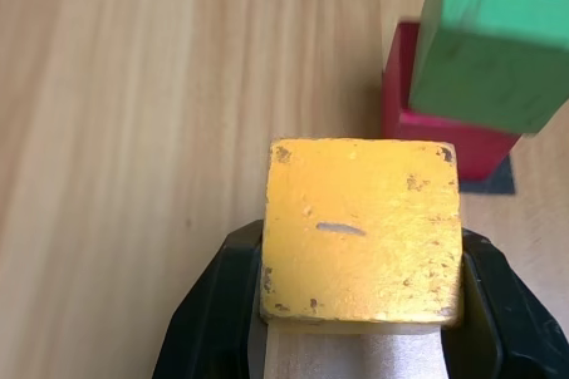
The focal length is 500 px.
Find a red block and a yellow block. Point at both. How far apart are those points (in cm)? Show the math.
Red block: at (480, 147), depth ~ 16.0 cm
Yellow block: at (363, 245), depth ~ 10.1 cm
Gap in the image plane ~ 5.2 cm
Depth gap = 16.0 - 10.1 = 5.9 cm
Total distance = sqrt(gap in the image plane**2 + depth gap**2) = sqrt(5.2**2 + 5.9**2) = 7.9 cm
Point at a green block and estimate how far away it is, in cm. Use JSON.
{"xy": [516, 5], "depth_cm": 11.5}
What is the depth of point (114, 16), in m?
0.207
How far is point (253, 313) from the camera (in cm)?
8.9
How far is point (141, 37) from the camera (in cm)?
20.3
